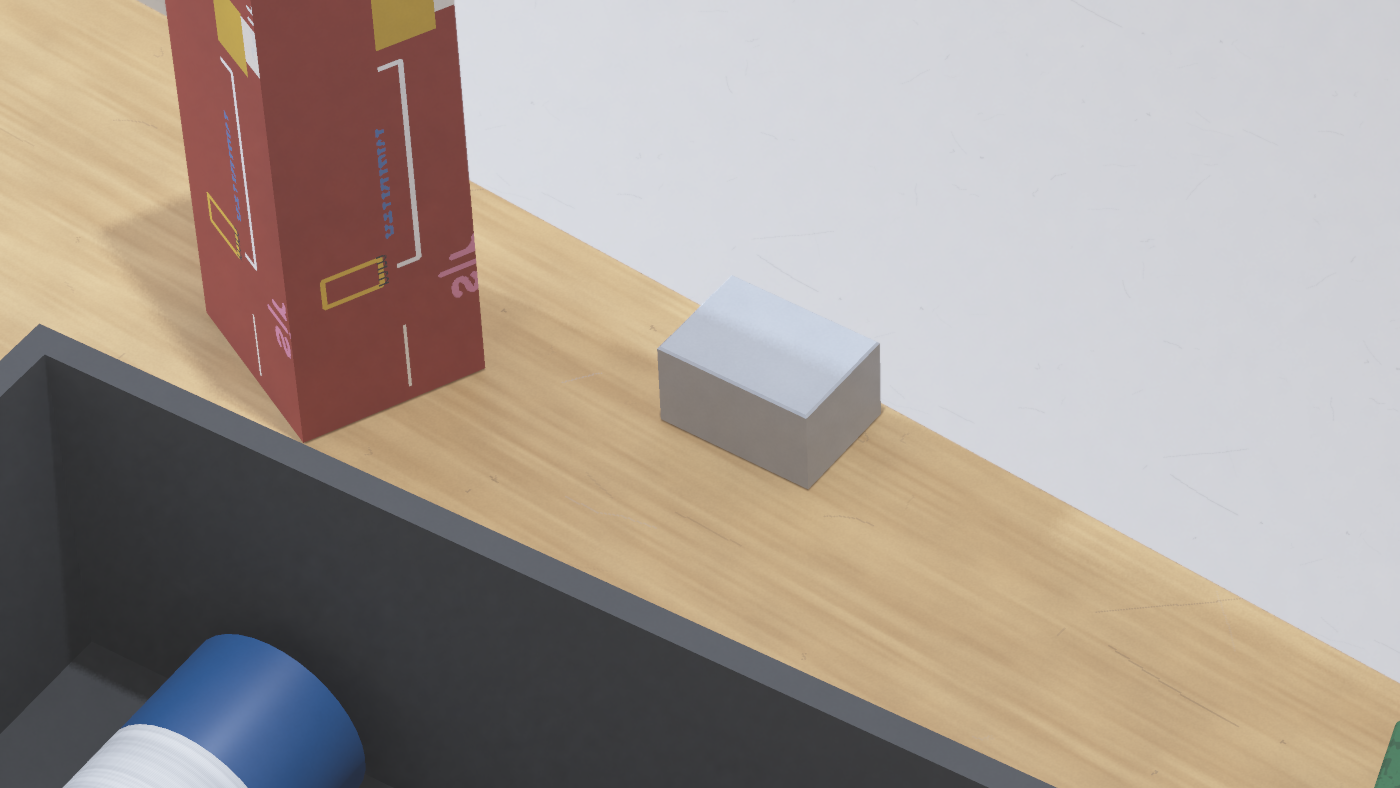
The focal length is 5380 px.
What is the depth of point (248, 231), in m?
1.606
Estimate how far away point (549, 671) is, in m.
1.453
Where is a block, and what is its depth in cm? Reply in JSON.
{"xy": [769, 381], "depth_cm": 160.8}
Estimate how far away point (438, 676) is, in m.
1.486
